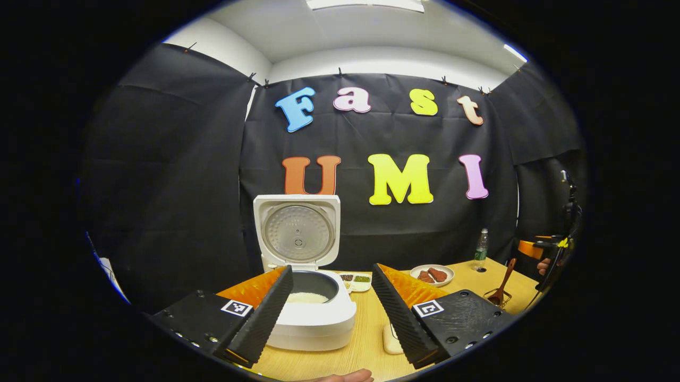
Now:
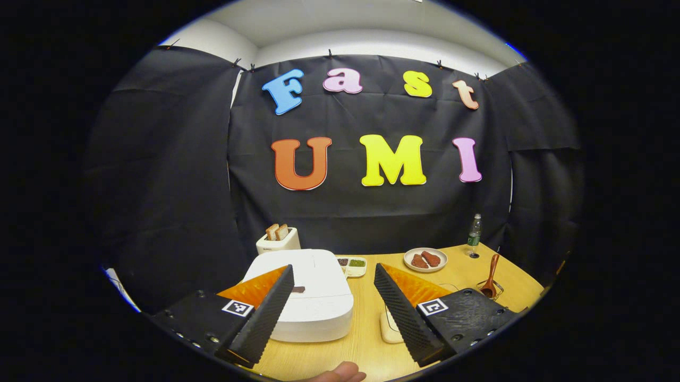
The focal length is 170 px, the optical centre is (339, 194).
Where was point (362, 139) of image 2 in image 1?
[370, 158]
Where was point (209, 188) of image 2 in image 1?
[219, 199]
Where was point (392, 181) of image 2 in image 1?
[399, 200]
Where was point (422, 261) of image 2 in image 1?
[428, 277]
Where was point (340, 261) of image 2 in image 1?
[345, 277]
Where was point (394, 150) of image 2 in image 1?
[401, 170]
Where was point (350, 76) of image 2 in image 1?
[359, 95]
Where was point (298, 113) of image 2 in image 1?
[309, 131]
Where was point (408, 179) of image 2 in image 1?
[415, 197]
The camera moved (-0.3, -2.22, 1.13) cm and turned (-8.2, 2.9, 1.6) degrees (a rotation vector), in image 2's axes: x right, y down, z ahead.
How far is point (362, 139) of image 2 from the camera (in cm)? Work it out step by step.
Same point in image 1: (370, 158)
Lens distortion: too large to triangulate
Depth by eye ≈ 80.7 cm
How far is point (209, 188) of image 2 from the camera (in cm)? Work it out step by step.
Same point in image 1: (219, 199)
Lens distortion: too large to triangulate
Depth by eye ≈ 65.6 cm
